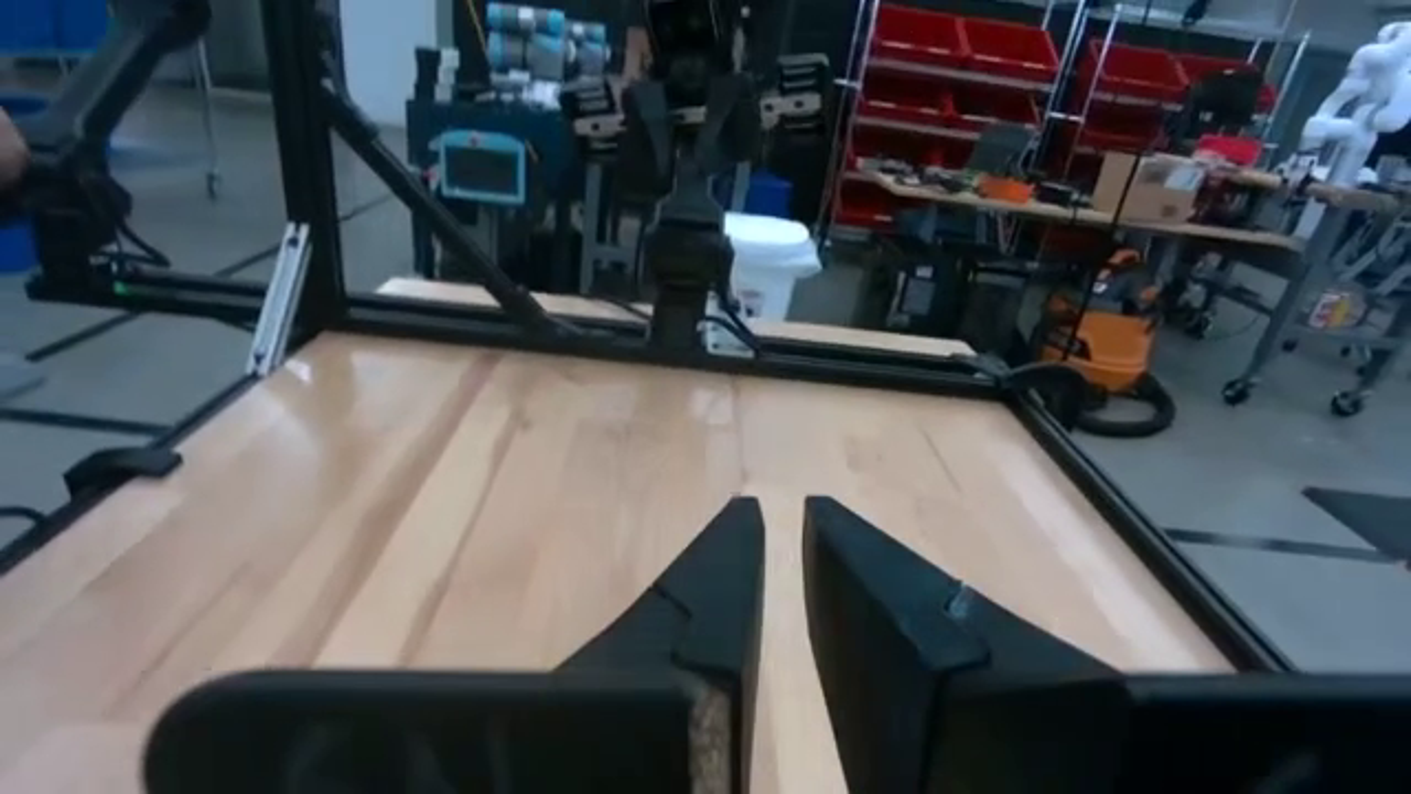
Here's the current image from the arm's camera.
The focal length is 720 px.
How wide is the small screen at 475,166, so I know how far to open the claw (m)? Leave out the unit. 0.30
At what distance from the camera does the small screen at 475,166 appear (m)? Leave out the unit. 2.31
